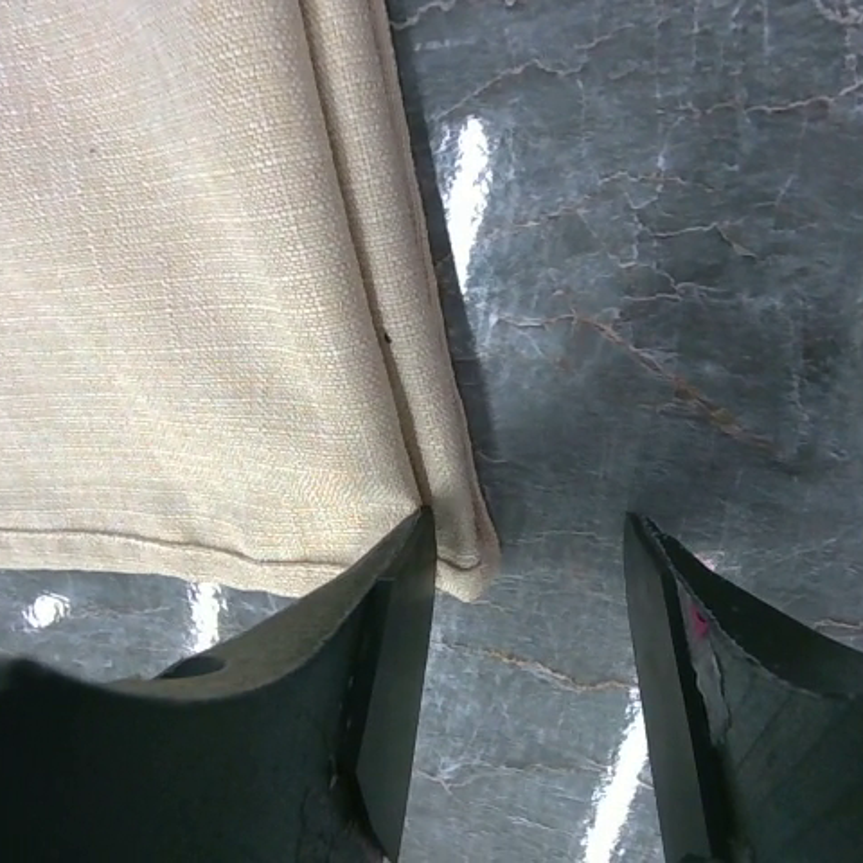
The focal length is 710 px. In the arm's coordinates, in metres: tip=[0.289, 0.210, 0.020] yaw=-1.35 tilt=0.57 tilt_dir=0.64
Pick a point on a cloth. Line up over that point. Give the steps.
Cloth: at (211, 387)
Where the gripper would land: (538, 513)
Offset right in the picture ~ -0.074 m
Offset up in the picture ~ 0.027 m
Picture right, in the arm's axes = (cos(yaw), sin(yaw)) = (cos(-1.35), sin(-1.35)) = (0.219, -0.976)
Picture up, in the arm's axes = (-sin(yaw), cos(yaw)) = (0.976, 0.219)
Move = offset right * picture right + offset up * picture up = -0.074 * (0.219, -0.976) + 0.027 * (0.976, 0.219) = (0.010, 0.078) m
Target = tip + move = (0.289, 0.210) + (0.010, 0.078) = (0.299, 0.288) m
Length of the move = sqrt(0.010**2 + 0.078**2) = 0.079 m
Lined up already (within 0.02 m)? 0.079 >= 0.02, so no
